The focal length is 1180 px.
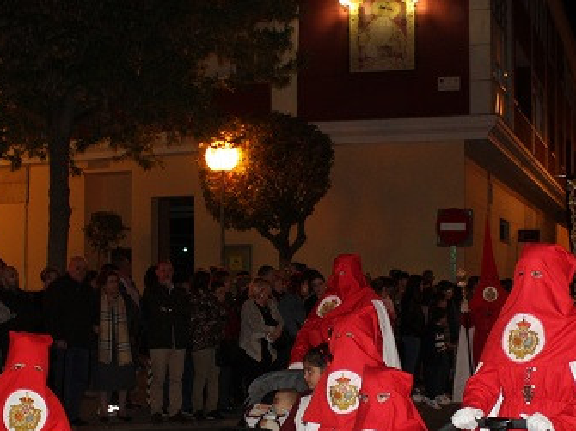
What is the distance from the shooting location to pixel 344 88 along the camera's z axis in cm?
2666

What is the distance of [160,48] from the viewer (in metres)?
16.4

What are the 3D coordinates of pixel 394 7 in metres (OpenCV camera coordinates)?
(2.36, -4.57, 26.24)

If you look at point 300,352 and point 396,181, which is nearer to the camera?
point 300,352

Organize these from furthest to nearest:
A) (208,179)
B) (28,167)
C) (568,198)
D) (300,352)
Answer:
(28,167)
(208,179)
(568,198)
(300,352)

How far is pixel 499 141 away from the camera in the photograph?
89.3 feet

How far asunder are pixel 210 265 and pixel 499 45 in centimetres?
861

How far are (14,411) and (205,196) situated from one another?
19547 mm

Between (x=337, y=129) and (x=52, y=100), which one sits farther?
(x=337, y=129)

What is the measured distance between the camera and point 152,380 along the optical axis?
53.8 ft

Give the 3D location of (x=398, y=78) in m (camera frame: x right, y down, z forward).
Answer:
(2.44, -3.04, 26.28)

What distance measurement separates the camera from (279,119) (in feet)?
79.3

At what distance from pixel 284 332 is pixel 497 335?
1107cm

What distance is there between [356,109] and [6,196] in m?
10.1

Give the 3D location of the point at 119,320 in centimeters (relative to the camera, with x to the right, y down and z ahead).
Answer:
(-216, 135, 1543)

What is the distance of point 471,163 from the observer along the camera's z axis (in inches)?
1101

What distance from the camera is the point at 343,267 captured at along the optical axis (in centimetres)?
1014

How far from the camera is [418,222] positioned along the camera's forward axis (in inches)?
1027

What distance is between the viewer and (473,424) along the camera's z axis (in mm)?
5175

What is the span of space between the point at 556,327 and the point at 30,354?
2541 millimetres

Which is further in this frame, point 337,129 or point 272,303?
point 337,129

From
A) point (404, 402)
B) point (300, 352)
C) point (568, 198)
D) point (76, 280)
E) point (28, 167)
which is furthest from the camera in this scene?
point (28, 167)

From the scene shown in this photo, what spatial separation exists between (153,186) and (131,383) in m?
13.5
